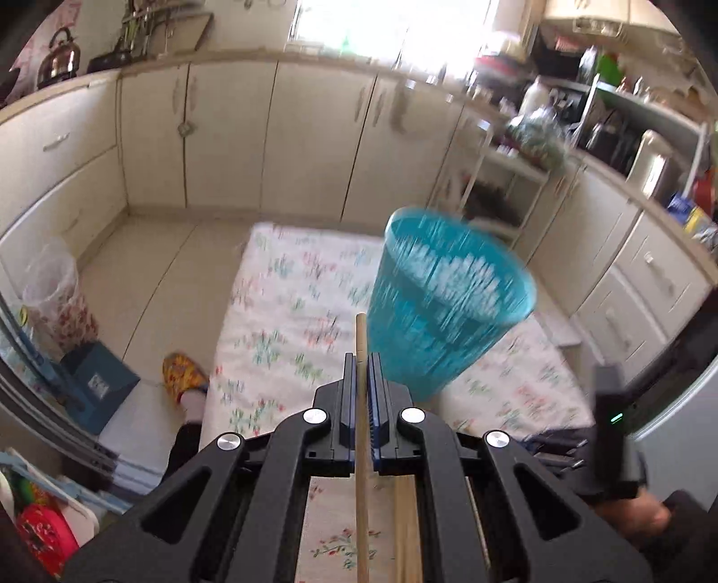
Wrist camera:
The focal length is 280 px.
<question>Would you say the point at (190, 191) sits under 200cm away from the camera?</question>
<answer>Yes.</answer>
